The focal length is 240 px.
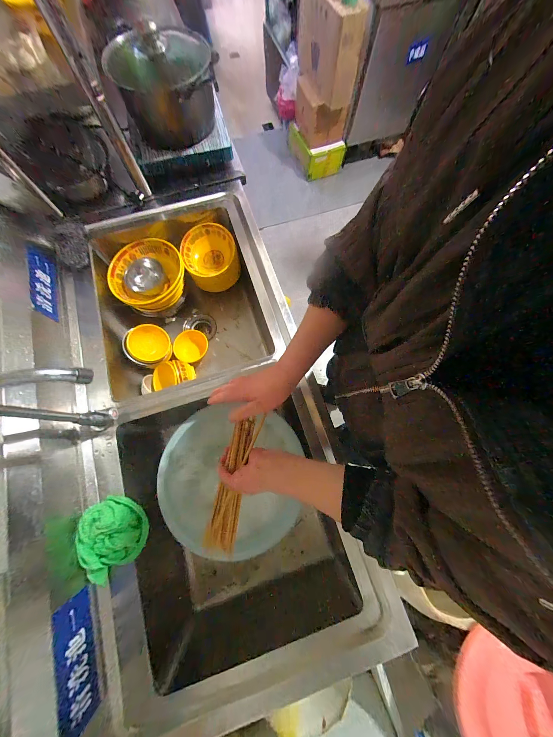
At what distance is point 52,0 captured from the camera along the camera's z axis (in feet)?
1.327

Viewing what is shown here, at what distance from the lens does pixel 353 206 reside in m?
1.608

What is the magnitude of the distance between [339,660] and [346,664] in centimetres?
1.3

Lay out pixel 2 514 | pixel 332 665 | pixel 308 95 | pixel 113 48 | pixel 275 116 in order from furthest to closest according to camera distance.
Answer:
pixel 275 116 → pixel 308 95 → pixel 113 48 → pixel 332 665 → pixel 2 514

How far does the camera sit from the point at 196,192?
72.6 centimetres

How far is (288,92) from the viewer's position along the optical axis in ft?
4.809

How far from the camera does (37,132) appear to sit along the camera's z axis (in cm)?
55.4

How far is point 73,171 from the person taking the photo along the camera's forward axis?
0.628 meters

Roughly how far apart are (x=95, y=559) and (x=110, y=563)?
0.028 metres

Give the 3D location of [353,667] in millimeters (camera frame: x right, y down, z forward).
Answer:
(142, 551, 445)

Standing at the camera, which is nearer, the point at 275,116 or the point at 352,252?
the point at 352,252

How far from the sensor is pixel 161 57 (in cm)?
59.4

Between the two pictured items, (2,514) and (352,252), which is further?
(2,514)

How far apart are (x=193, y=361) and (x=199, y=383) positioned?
214 mm

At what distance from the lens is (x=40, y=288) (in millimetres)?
571

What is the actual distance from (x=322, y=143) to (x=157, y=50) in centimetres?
126.6

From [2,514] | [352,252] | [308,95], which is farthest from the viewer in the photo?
[308,95]

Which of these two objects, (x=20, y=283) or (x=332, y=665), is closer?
(x=332, y=665)

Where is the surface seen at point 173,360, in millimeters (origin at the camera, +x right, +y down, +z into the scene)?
(-309, -23, 728)

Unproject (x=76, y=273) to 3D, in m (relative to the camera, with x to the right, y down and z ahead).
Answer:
(-0.534, -0.254, 0.644)

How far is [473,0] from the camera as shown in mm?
1182

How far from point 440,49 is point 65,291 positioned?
2.291 metres

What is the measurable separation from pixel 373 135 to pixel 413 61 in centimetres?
34.5
